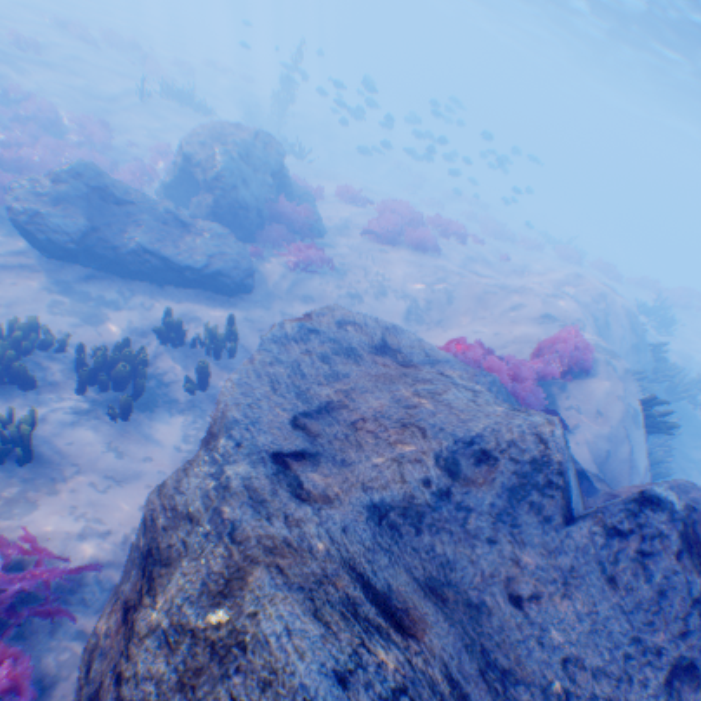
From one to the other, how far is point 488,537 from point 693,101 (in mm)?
50515

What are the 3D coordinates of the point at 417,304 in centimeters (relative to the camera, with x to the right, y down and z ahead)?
(186, -117, 1562)

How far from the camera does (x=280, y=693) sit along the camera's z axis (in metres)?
2.83

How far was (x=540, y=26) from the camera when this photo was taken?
1970 inches

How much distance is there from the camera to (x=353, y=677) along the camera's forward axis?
293cm

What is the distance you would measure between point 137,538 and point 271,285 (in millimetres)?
9624

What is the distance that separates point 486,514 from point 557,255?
31.2 m

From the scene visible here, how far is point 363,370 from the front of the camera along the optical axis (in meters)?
7.09

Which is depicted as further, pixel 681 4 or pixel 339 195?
pixel 681 4

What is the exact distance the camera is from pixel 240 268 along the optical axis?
13250 mm

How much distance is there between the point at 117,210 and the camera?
1271 centimetres

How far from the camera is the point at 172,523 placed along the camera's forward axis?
4.63 m

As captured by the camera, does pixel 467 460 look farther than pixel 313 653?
Yes

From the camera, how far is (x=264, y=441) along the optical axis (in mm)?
5253

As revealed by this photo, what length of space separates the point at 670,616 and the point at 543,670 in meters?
1.38

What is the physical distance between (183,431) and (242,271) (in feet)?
16.1

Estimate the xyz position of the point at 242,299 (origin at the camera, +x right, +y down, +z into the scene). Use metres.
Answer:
(-2.53, -1.11, 13.30)

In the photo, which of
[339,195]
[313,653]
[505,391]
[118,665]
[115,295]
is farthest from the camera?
[339,195]

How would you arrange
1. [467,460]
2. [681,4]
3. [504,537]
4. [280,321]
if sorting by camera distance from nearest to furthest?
1. [504,537]
2. [467,460]
3. [280,321]
4. [681,4]

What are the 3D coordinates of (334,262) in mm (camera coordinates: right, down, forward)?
(-442, -2296, 15700)

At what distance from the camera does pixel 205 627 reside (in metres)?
3.47

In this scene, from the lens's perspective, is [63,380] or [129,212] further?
[129,212]

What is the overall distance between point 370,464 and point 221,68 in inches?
1625
